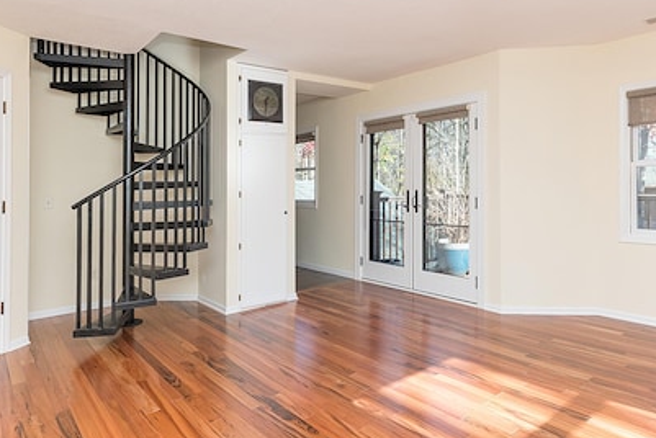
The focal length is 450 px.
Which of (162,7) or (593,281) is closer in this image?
(162,7)

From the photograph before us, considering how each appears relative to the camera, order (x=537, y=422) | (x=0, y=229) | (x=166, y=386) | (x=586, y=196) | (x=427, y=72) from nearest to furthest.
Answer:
1. (x=537, y=422)
2. (x=166, y=386)
3. (x=0, y=229)
4. (x=586, y=196)
5. (x=427, y=72)

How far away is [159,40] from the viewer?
191 inches

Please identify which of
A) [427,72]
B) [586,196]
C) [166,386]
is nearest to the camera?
[166,386]

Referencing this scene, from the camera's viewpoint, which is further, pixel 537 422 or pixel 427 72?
pixel 427 72

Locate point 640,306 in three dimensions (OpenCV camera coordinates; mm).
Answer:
(2810, 778, 4036)

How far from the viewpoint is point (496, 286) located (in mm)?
4532

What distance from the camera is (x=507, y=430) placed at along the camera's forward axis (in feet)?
7.69

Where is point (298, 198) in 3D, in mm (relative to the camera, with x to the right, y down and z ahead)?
(-453, -339, 7189)

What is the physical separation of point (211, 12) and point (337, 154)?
3.33m

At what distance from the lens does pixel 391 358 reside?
334 centimetres

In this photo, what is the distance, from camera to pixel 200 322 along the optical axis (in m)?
4.31

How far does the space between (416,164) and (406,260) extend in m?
1.17

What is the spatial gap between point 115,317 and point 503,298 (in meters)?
3.57

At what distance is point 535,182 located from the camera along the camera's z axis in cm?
437

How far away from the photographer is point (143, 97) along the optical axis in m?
4.81

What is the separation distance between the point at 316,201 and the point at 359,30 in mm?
3405

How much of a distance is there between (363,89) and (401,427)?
4.36 meters

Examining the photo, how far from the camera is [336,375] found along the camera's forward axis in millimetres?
3058

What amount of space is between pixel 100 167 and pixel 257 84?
5.95 feet

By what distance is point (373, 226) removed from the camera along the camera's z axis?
600 centimetres

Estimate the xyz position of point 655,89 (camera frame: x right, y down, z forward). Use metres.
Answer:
(2.85, -1.13, 3.79)
